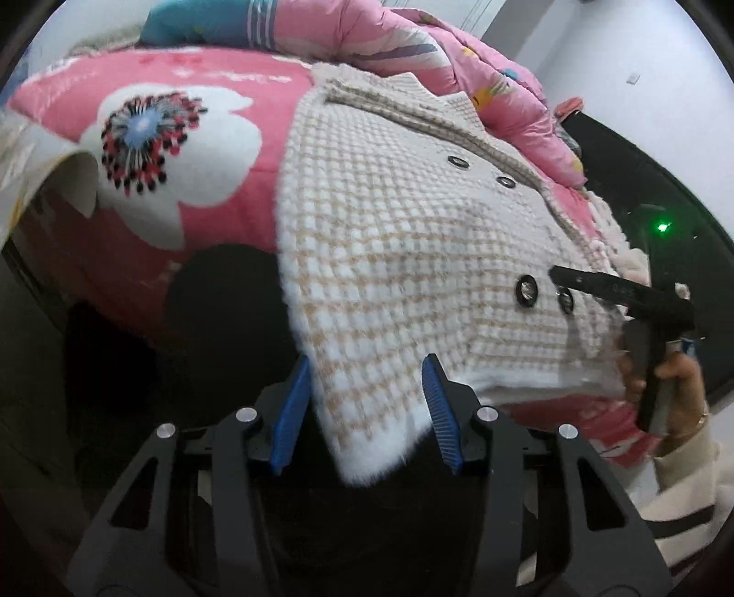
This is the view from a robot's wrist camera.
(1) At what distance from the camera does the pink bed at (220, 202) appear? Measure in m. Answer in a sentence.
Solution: The pink bed at (220, 202) sits about 0.189 meters away.
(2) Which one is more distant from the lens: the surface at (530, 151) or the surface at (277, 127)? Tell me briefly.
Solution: Looks like the surface at (530, 151).
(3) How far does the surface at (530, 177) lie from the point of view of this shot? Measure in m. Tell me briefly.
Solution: Depth: 0.389 meters.
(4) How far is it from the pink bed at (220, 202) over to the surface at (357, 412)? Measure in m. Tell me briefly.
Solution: approx 0.180 meters
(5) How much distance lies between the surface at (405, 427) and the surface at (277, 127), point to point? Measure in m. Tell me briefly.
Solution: roughly 0.253 meters
